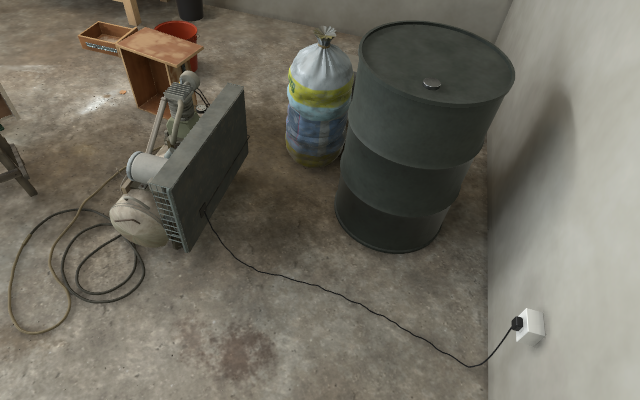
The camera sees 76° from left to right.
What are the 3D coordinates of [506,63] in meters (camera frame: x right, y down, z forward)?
(0.704, -0.515, 1.539)

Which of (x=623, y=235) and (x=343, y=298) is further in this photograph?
(x=343, y=298)

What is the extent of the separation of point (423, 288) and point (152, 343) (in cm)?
117.6

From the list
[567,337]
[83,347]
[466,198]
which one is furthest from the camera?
[466,198]

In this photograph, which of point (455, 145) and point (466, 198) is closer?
point (455, 145)

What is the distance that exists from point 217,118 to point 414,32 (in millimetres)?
866

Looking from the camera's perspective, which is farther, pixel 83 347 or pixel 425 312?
pixel 425 312

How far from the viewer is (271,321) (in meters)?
1.708

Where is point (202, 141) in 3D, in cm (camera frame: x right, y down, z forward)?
(-44.2, -22.0, 153.5)

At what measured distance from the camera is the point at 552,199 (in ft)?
4.796

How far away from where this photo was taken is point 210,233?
1.976m

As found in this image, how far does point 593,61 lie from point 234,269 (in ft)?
5.320

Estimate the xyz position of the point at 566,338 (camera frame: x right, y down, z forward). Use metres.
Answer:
(0.694, 0.390, 1.148)

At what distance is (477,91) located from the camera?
139.8 cm

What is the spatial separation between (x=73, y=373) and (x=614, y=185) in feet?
6.208

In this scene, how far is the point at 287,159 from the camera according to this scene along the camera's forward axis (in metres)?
2.358

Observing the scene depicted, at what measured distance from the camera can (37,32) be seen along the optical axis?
304.7cm

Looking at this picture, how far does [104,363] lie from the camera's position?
154.7cm

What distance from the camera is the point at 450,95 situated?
4.492ft

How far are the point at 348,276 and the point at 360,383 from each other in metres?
0.470

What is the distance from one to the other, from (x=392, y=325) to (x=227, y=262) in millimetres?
788

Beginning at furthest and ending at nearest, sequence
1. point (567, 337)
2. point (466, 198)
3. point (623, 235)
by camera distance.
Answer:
point (466, 198) > point (567, 337) > point (623, 235)

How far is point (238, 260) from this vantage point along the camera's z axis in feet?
6.021
